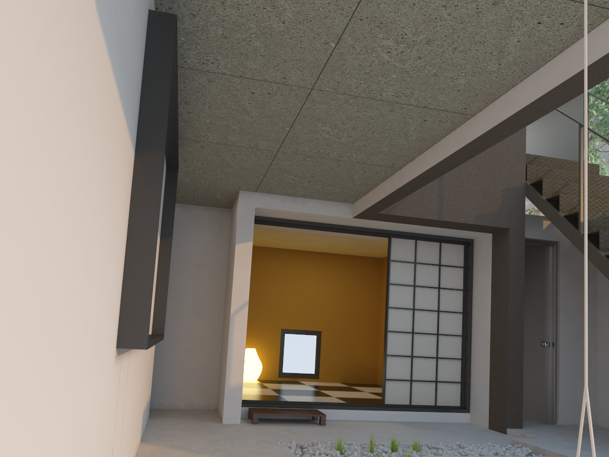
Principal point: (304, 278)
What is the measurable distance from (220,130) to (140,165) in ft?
5.62

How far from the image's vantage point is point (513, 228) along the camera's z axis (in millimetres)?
5325

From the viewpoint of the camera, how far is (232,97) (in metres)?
3.05

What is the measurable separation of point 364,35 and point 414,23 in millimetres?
226

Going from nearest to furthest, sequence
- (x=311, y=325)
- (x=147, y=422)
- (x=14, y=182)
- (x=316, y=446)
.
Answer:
(x=14, y=182) → (x=316, y=446) → (x=147, y=422) → (x=311, y=325)

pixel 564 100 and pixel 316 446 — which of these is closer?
pixel 564 100

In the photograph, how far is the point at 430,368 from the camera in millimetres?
5815

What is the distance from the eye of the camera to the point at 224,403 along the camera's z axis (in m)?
4.82

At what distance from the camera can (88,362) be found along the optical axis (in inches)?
51.5

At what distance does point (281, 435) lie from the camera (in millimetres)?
4405

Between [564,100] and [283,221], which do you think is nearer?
[564,100]

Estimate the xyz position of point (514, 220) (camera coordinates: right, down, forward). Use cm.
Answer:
(214, -59, 534)

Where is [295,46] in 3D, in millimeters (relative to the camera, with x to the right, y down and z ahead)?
(-43, -1089, 2471)

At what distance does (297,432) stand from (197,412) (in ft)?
4.32

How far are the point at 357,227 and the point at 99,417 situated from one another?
4355 millimetres

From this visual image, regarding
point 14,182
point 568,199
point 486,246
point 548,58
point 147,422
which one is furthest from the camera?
point 486,246

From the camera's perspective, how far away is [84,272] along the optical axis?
116 cm

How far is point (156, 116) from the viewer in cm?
197

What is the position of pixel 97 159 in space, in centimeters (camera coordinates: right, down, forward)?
(-47, -27, 120)

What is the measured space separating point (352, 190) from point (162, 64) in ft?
9.81

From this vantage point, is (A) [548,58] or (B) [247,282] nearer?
(A) [548,58]

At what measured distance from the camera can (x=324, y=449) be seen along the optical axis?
3.91m

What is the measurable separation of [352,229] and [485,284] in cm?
155
